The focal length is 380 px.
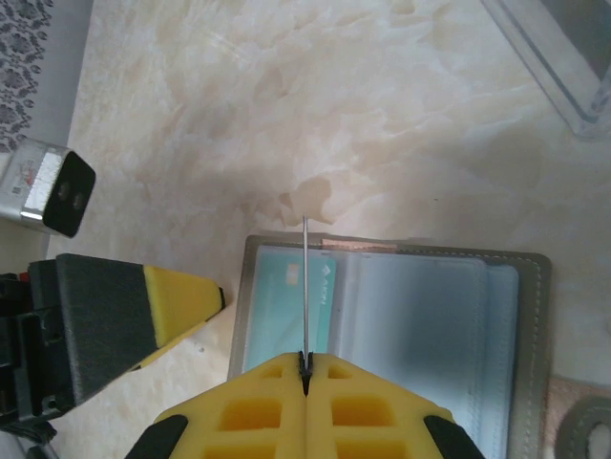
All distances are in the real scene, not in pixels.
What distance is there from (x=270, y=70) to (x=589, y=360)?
23.0 centimetres

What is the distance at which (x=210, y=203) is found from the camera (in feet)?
0.908

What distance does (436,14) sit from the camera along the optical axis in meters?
0.172

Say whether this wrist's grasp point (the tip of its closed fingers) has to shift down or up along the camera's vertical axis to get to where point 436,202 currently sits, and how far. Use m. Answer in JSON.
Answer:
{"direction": "up", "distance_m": 0.049}

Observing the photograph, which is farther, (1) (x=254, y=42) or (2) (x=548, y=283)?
(1) (x=254, y=42)

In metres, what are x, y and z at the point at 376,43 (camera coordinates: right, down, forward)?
(0.037, -0.099, 0.194)

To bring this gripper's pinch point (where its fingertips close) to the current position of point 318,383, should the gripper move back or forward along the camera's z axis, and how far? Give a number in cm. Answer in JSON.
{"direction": "back", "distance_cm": 1.9}

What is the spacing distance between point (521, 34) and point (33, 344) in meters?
0.231

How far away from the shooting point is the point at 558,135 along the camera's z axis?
0.132 metres

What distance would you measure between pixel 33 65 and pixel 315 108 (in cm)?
64.5

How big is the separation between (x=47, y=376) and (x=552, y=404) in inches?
7.43

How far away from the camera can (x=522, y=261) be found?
0.439 ft

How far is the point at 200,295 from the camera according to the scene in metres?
0.177

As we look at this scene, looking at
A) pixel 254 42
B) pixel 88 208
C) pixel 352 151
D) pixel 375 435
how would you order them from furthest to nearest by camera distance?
pixel 88 208
pixel 254 42
pixel 352 151
pixel 375 435

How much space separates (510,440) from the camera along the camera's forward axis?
12.3 centimetres

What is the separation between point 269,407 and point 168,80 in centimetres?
36.1

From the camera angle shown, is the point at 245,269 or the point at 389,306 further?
the point at 245,269

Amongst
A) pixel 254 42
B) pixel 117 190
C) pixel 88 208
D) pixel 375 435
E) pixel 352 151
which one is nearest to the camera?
pixel 375 435

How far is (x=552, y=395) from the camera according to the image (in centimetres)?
12.1

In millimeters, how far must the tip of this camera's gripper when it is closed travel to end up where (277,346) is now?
108

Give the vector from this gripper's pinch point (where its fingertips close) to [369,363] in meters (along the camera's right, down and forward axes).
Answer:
(0.027, 0.020, 0.066)

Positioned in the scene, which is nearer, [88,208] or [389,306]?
[389,306]

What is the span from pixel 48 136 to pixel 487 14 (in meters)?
0.712

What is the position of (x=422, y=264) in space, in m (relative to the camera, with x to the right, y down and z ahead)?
(0.046, 0.012, 0.150)

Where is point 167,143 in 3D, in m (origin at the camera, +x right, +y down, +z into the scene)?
(-0.125, -0.081, 0.338)

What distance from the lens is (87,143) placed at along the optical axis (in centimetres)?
49.9

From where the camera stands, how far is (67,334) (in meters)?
0.148
